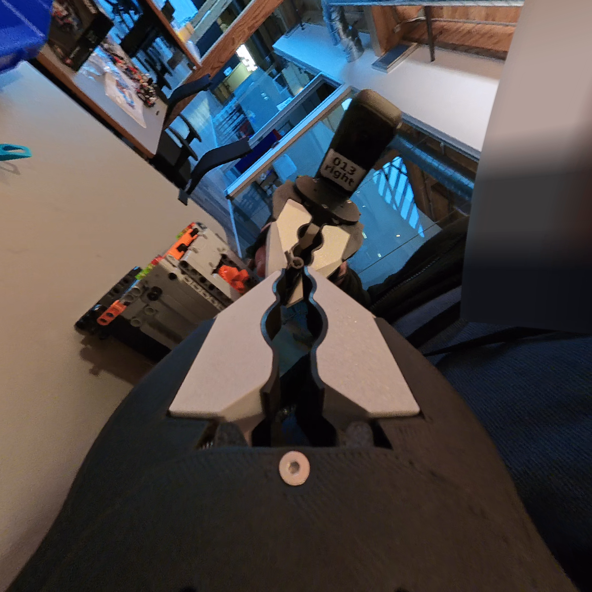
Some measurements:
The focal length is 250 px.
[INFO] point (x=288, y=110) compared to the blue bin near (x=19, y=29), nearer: The blue bin near (x=19, y=29).
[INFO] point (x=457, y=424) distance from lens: 6.0 cm.
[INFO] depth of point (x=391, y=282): 34.8 cm.
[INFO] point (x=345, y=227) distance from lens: 23.1 cm.
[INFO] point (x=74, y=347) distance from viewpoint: 18.0 cm.
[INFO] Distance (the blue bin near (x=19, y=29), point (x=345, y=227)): 38.5 cm.
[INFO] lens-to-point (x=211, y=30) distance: 441.9 cm.
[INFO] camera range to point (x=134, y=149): 151.8 cm.
